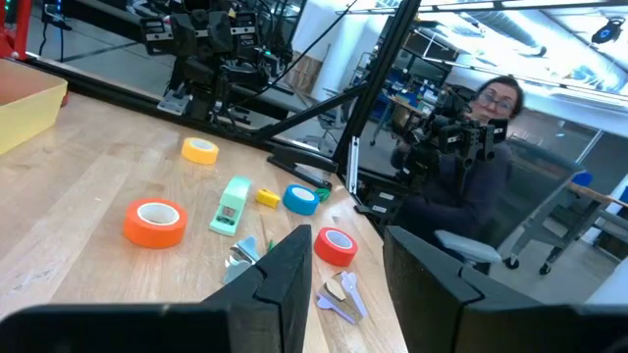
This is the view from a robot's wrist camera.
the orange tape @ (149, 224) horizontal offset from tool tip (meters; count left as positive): 0.18
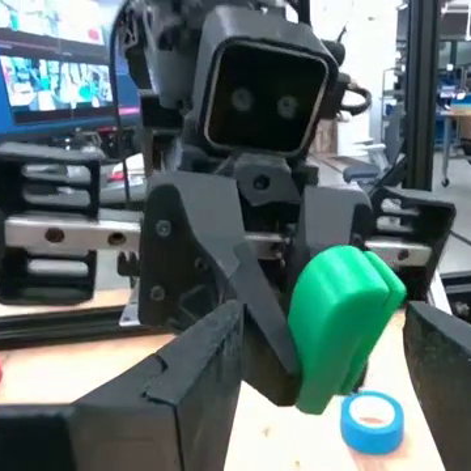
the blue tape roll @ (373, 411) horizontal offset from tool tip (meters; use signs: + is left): -0.08
